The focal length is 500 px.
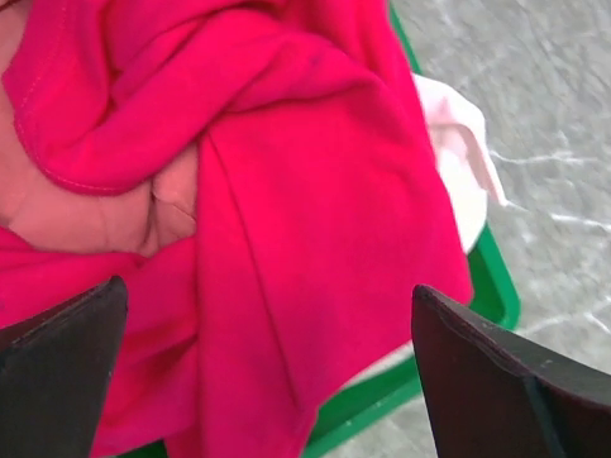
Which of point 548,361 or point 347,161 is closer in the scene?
point 548,361

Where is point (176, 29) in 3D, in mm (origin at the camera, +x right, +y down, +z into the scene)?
(-46, -71, 176)

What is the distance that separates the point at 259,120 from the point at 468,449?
0.138m

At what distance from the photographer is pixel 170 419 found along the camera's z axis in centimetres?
21.9

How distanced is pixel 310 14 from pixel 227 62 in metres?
0.043

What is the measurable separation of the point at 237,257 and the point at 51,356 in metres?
0.107

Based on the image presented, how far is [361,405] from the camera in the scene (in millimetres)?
281

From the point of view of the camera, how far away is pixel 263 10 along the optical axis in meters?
0.188

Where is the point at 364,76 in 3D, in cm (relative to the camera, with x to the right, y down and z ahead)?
(2.3, -6.0, 19.5)

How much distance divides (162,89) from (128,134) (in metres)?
0.022

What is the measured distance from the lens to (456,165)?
0.260 meters

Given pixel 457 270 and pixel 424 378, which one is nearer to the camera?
pixel 424 378

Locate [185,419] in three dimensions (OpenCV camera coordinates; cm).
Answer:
(-5.5, 8.7, 22.2)

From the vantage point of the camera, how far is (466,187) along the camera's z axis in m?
0.270

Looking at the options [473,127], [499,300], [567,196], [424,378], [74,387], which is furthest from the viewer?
[567,196]

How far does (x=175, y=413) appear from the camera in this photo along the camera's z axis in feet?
0.716

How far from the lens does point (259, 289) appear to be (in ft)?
0.688

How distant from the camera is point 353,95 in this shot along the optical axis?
20.1 cm

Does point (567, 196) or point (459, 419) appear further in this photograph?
point (567, 196)

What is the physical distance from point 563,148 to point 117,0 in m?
0.325

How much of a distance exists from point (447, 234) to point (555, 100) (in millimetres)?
196

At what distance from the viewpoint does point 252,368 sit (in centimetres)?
21.9

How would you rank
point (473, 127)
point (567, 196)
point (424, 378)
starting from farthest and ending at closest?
point (567, 196), point (473, 127), point (424, 378)
